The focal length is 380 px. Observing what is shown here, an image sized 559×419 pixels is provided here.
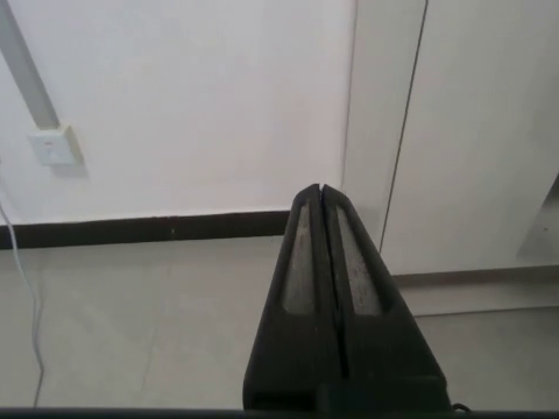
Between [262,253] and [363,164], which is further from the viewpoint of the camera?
[262,253]

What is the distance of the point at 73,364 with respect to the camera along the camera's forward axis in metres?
0.564

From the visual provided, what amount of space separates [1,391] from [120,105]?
1.473 ft

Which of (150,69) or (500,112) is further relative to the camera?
(150,69)

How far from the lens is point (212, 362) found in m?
0.562

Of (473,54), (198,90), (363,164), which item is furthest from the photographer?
(198,90)

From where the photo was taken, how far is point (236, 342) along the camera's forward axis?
1.914 feet

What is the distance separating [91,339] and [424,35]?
2.011 ft

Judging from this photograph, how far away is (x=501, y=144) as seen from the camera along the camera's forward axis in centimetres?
40.5

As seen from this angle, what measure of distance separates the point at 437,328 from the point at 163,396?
430mm

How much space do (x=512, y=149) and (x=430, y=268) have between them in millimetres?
193

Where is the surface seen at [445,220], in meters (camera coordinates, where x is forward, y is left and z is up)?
(0.469, -0.209, -0.014)

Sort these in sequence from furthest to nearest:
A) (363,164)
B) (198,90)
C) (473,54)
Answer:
(198,90), (363,164), (473,54)

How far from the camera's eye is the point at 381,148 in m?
0.411

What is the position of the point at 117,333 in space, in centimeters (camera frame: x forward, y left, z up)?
(59.7, 25.7, -19.6)

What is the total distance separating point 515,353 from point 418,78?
1.564 ft

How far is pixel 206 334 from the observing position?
59.4 centimetres

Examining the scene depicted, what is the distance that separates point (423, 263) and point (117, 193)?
51.2cm

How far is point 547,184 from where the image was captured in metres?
0.450

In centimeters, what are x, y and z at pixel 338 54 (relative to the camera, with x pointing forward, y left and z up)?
(54.6, -8.5, 22.5)

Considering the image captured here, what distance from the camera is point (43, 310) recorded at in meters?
0.628

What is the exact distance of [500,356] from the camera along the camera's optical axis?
1.858 feet
